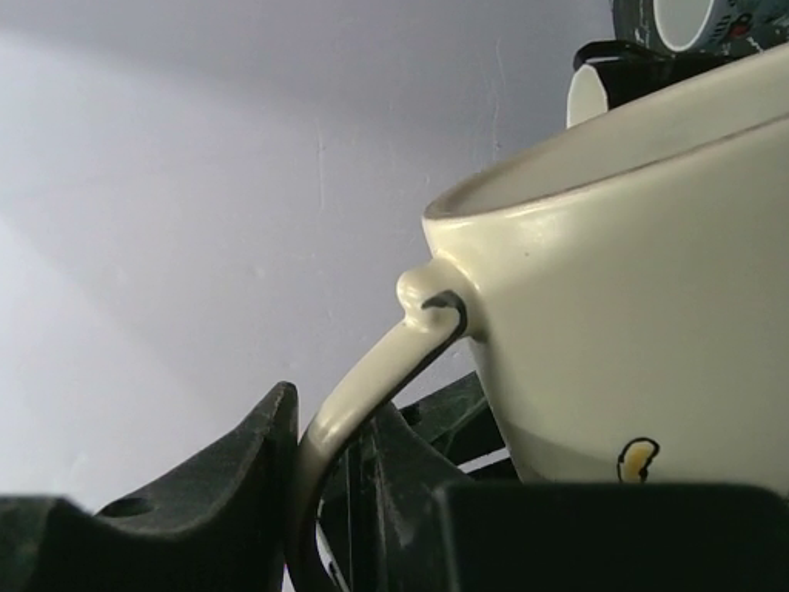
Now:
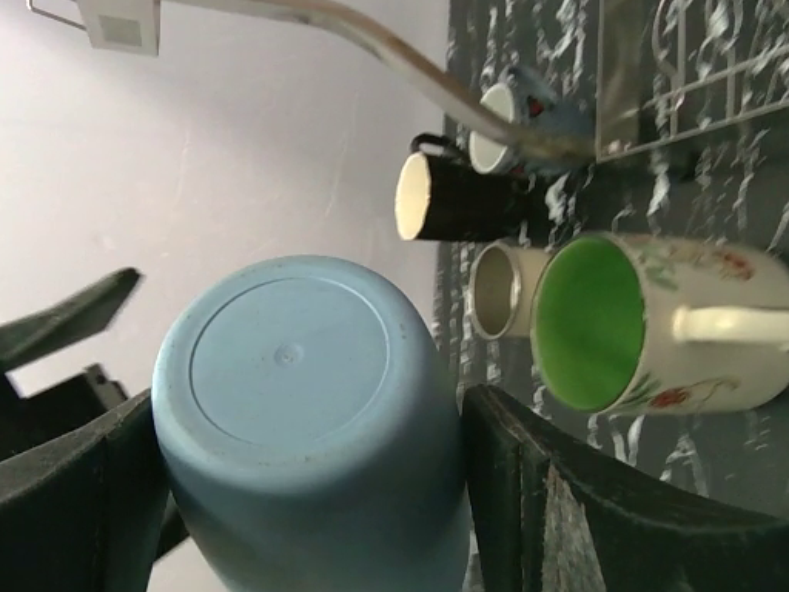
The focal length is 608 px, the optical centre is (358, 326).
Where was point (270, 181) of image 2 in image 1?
[417, 165]
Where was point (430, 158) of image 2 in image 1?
[602, 67]
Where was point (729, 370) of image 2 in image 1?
out of view
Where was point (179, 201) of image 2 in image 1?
[324, 211]
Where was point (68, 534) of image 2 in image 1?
on the gripper
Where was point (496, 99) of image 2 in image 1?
out of view
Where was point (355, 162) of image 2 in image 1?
[511, 118]
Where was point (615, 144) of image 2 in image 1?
out of view
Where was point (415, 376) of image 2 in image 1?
moved
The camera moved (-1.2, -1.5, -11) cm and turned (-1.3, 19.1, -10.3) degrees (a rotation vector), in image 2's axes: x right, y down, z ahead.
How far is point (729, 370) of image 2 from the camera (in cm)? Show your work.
In image 1: out of view, so can't triangulate
Estimated depth ≈ 31.4 cm
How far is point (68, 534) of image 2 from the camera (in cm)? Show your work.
In image 1: it moves with the camera, so can't triangulate
Estimated depth ≈ 8.7 cm
